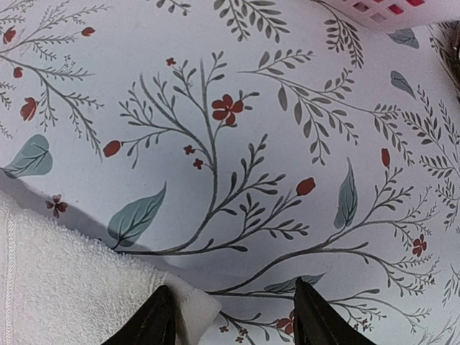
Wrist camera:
> I need to point straight at the basket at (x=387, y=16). How much left/right, how much up/down? (in m) Positive means left and up.
(-0.072, +0.118)
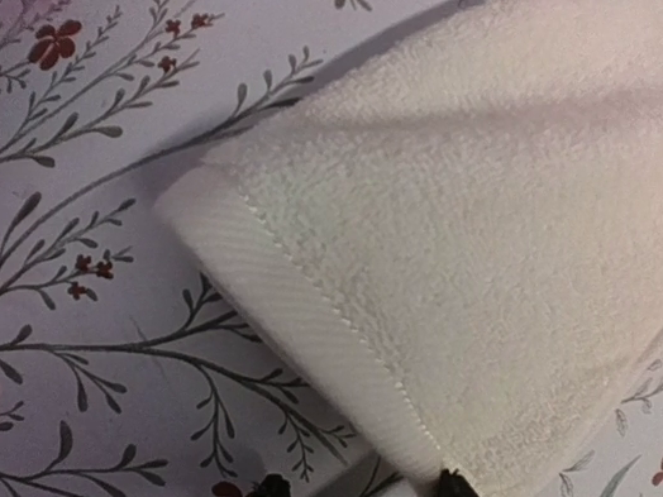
> I need to point straight at the towel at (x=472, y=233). How much left/right, how much up/down? (in m) Count left and up as positive.
(-0.026, +0.053)
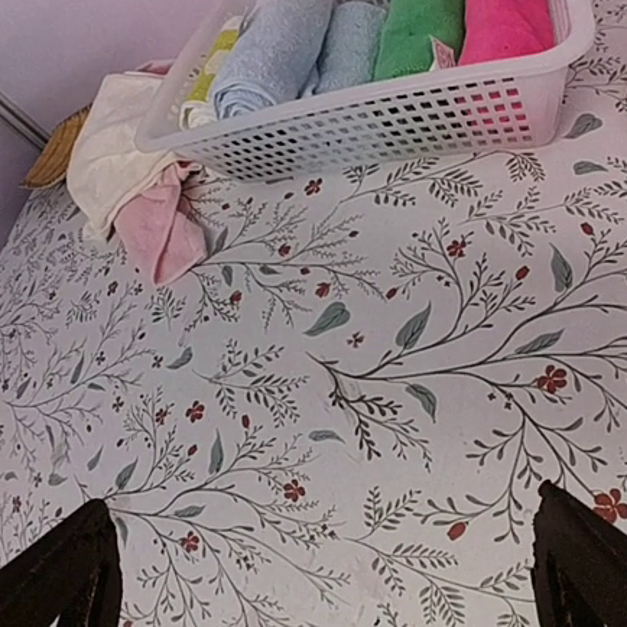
> I need to point straight at the basket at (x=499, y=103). How much left/right, how much up/down? (in m) Positive means left and up.
(-0.103, +0.068)
